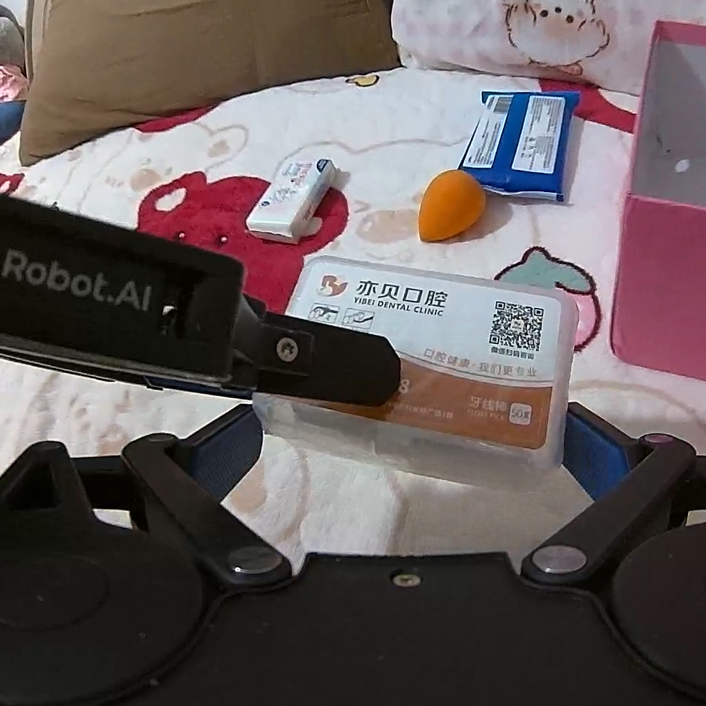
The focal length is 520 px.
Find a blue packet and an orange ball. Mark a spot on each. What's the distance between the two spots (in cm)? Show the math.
Blue packet: at (514, 152), depth ≈ 35.5 cm
Orange ball: at (452, 202), depth ≈ 32.6 cm
Difference in the image plane ≈ 6.5 cm
Depth difference = 35.5 − 32.6 = 2.9 cm
Total distance = √(difference in the image plane² + depth difference²) = √(6.5² + 2.9²) = 7.1 cm
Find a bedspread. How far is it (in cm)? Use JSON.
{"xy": [186, 177], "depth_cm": 47.2}
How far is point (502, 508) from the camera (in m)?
0.210
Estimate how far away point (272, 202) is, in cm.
38.1
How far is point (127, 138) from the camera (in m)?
0.576
